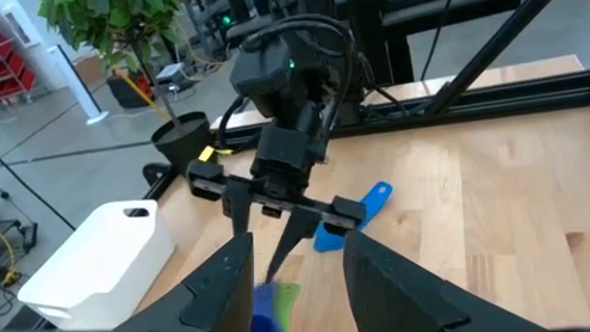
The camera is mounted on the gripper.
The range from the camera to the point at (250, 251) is 93 millimetres.
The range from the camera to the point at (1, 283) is 2264 millimetres.
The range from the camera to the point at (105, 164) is 3424 millimetres.
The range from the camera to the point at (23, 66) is 5315 millimetres.
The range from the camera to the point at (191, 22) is 5062 millimetres.
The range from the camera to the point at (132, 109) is 4594 millimetres.
